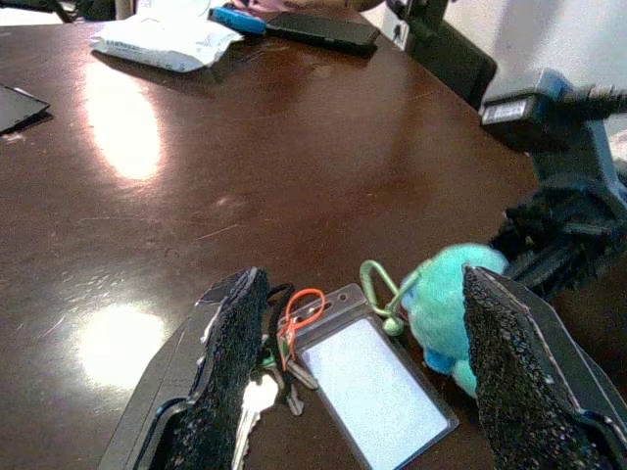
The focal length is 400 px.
[INFO] measured depth of the point at (235, 100) (millimetres): 443
[INFO] estimated depth of the point at (217, 352) (millimetres): 77
[INFO] nearer of the point at (405, 211) and the point at (274, 448): point at (274, 448)
[INFO] proximity winner the point at (437, 410) vs the point at (191, 175): point at (437, 410)
[INFO] the point at (290, 174) z distance from camera (millimetres): 356
[INFO] spatial distance the point at (217, 352) to the point at (405, 211) (millimetres): 273
